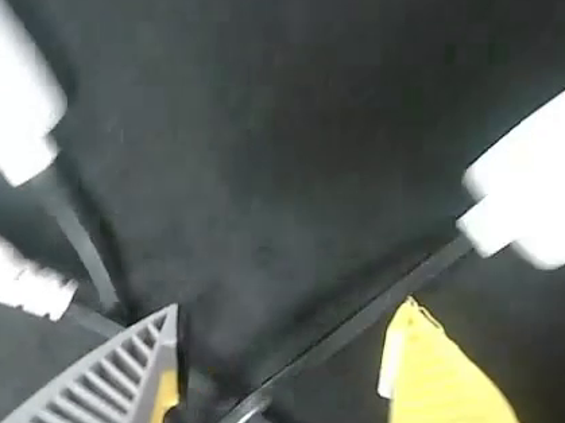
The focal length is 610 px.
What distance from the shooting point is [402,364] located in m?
0.112

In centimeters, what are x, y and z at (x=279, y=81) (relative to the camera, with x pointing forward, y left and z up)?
(15.3, 0.1, 3.2)

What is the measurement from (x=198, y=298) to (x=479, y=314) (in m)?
0.075

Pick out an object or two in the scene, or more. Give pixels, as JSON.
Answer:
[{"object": "black cable", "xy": [337, 338]}]

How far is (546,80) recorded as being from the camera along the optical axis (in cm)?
15.5

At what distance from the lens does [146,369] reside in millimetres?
104

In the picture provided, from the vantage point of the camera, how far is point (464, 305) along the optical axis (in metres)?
0.169

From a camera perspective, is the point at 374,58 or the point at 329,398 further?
the point at 329,398

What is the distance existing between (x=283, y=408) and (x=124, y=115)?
0.309 ft

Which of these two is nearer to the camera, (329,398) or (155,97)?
(155,97)

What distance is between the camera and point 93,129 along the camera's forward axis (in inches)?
6.10

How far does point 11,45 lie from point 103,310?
75 mm

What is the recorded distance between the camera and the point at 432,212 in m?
0.163

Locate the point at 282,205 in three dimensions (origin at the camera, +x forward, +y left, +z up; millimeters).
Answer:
(161, 0, 2)

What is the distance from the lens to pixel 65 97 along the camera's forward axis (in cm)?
15.3

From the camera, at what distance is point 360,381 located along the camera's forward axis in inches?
6.88

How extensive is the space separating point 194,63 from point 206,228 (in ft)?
0.140

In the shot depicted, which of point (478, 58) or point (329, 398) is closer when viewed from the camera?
point (478, 58)
